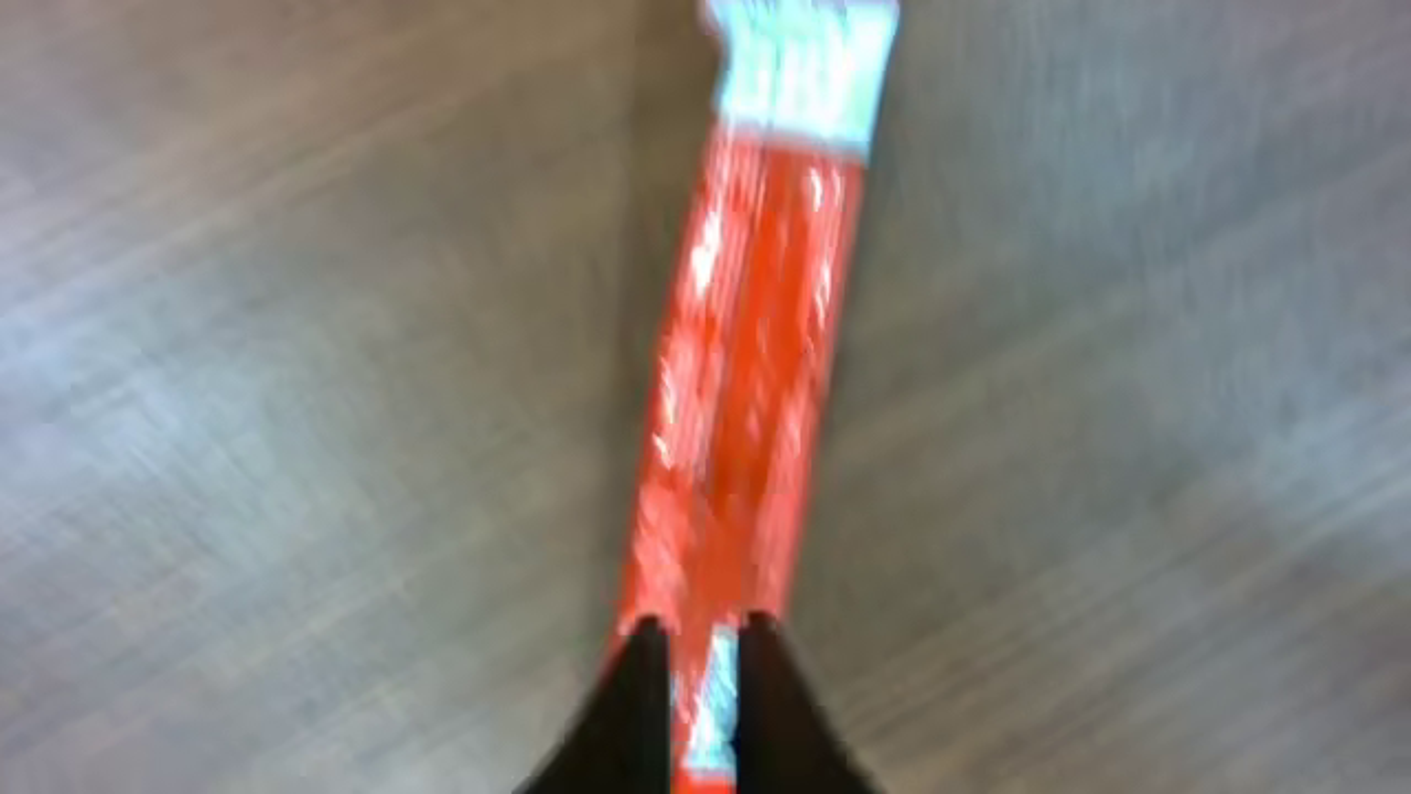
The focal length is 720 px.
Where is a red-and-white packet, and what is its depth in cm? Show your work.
Pixel: (757, 294)
Edge pixels: (658, 379), (824, 402)
Size in pixels = sqrt((824 - 658)^2 + (402 - 379)^2) = 168 px
Physical size: about 3.0 cm
Depth = focal length * physical size / size in pixels = 720 * 3.0 / 168 = 12.9 cm
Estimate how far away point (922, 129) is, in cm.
12.7
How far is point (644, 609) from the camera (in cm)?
12.8
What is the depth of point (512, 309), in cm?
12.0
